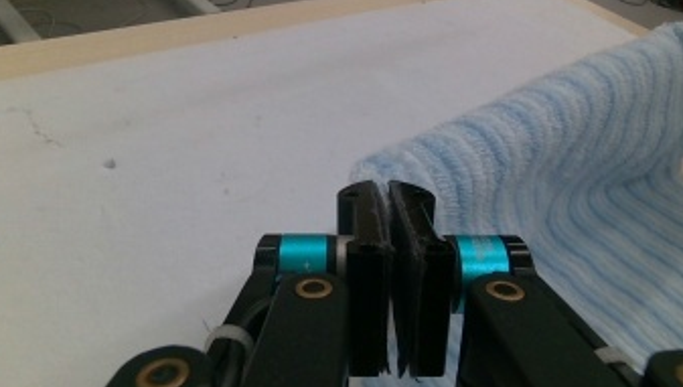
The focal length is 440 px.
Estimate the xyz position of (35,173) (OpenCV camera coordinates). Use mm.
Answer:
(-143, -9, 203)

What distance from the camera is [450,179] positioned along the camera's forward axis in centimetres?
16.8

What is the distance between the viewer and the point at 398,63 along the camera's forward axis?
33.5cm

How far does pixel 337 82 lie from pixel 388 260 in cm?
24.0

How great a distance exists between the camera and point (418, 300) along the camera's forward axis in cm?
7.8

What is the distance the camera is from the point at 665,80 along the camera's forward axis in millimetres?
211

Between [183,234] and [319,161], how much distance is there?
0.274ft

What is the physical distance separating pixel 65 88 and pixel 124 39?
0.066 m

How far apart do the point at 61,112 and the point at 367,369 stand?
231mm

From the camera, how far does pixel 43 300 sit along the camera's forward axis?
0.162 meters

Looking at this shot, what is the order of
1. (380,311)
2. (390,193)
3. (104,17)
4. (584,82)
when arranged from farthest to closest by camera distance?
(104,17), (584,82), (390,193), (380,311)

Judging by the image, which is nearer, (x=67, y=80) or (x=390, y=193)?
(x=390, y=193)

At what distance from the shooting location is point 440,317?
78mm

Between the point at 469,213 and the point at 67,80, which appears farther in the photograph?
the point at 67,80

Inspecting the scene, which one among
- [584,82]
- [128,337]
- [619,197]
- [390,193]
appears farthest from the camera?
[619,197]

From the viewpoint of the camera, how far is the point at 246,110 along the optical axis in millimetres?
263

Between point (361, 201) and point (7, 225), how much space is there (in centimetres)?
16.8

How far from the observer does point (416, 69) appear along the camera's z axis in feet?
1.092

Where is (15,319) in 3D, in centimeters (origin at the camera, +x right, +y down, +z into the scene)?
(-11.7, 4.5, 15.6)

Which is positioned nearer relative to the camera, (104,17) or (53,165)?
(53,165)

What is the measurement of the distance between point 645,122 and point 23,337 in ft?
0.923

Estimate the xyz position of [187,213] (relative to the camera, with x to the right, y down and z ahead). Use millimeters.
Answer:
(-71, 9, 202)

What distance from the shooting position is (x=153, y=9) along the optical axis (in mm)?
1629
